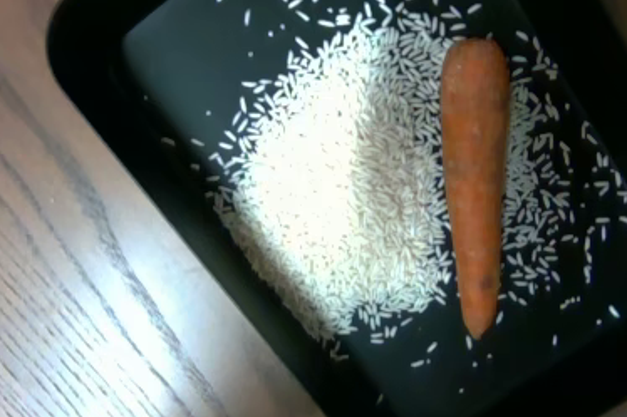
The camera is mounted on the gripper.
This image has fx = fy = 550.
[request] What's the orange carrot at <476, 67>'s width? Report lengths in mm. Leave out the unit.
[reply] 24
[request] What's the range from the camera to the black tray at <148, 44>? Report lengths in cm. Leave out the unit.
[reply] 24
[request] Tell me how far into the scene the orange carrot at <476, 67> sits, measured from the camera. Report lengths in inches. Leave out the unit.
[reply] 9
